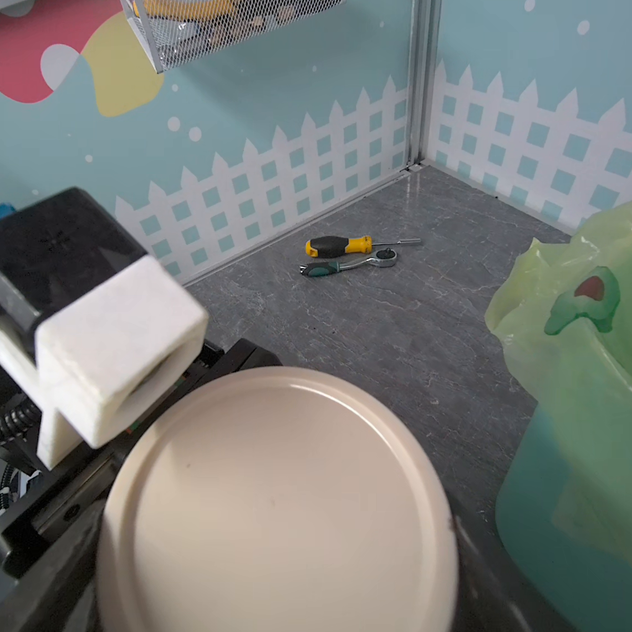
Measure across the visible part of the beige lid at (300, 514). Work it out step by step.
Real span ≈ 8.1 cm
Edge pixels: (104, 514), (449, 514)
Apparent span = 449 − 104 = 345 px
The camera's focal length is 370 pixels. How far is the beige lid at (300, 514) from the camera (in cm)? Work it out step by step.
Distance = focal length × real span ÷ apparent span = 370 × 8.1 ÷ 345 = 8.7 cm
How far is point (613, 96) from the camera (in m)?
0.477
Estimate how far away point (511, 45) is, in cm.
56.0
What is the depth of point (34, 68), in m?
0.481
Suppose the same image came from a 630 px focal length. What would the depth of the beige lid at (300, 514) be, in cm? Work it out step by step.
Distance = focal length × real span ÷ apparent span = 630 × 8.1 ÷ 345 = 14.8 cm
